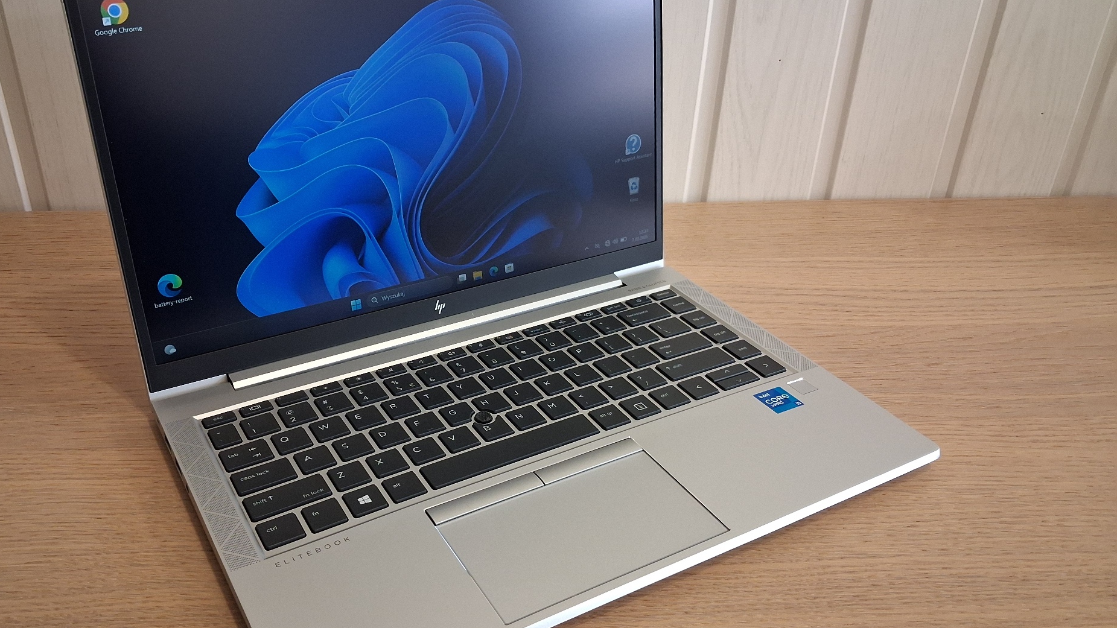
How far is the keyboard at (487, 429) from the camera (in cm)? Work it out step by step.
Edge pixels: (233, 484), (716, 318)
Real span ≈ 26.3 cm
Span in pixels = √((716 - 233)² + (484 - 318)²) = 511 px
Focal length ≈ 960 px
Depth = focal length · real span / span in pixels = 960 · 26.3 / 511 = 49.4 cm
